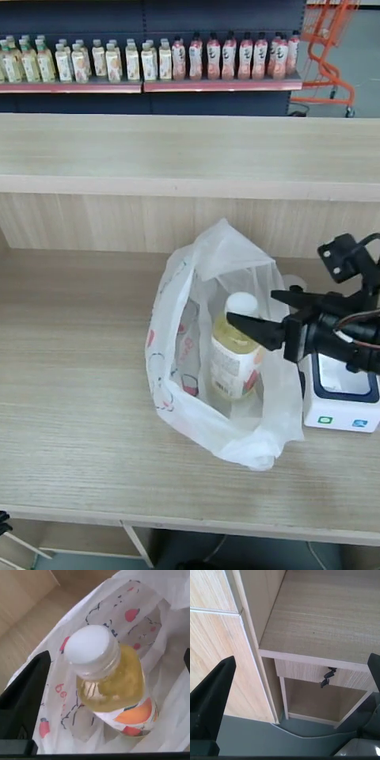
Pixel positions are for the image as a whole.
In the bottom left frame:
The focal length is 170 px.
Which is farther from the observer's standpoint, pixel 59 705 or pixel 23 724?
pixel 59 705

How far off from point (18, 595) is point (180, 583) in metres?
0.47

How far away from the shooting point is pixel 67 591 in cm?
51.1

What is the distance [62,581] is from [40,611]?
123 millimetres

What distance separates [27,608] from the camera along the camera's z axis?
556 mm

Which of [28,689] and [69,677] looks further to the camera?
[69,677]

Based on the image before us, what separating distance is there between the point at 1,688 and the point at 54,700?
0.25 metres

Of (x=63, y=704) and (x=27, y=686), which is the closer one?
(x=27, y=686)

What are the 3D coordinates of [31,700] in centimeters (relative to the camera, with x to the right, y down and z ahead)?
(-3.3, 1.9, 9.3)

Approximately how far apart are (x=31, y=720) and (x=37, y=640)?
0.41m

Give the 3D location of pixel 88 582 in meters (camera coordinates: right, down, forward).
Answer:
(-0.018, -0.232, 0.485)

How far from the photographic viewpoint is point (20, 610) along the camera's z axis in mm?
548

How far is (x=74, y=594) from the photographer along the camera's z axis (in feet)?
1.60

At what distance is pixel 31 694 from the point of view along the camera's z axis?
0.306ft

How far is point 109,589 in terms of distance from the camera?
0.684ft

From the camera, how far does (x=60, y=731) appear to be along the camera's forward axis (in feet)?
0.78

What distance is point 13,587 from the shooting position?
498mm
